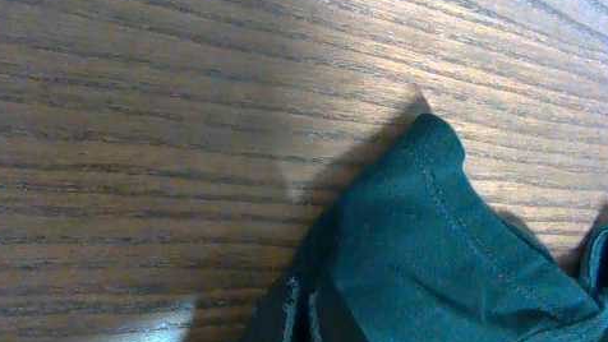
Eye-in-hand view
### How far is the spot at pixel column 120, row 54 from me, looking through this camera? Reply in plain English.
Along the camera's viewing axis, the spot at pixel column 120, row 54 is 88 millimetres out.

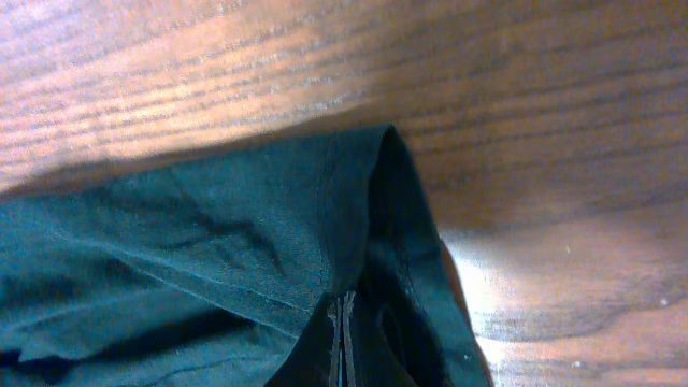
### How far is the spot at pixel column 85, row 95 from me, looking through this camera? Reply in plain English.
Along the camera's viewing axis, the spot at pixel column 85, row 95 is 131 millimetres out.

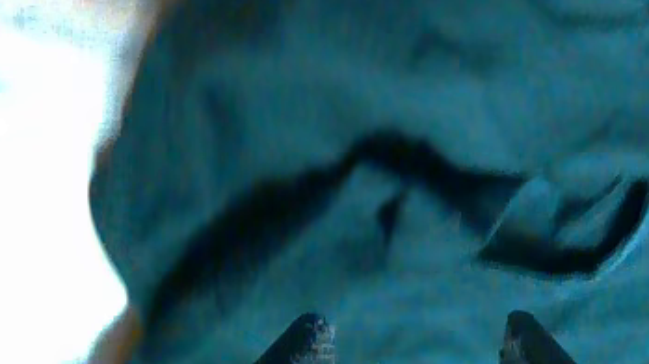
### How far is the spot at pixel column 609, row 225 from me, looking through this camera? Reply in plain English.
Along the camera's viewing axis, the spot at pixel column 609, row 225 is 226 millimetres out.

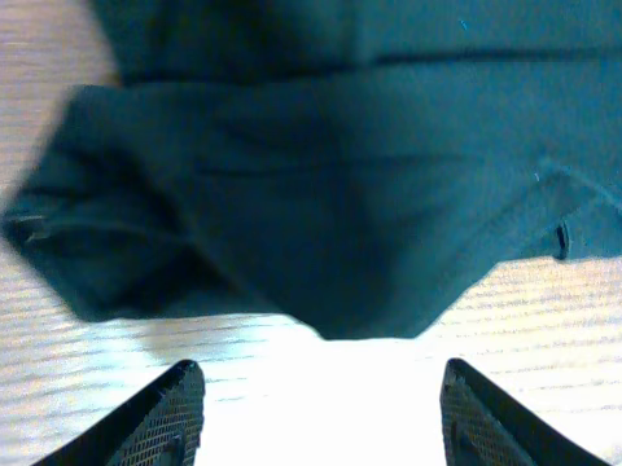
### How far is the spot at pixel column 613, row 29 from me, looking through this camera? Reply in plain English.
Along the camera's viewing axis, the spot at pixel column 613, row 29 is 162 millimetres out.

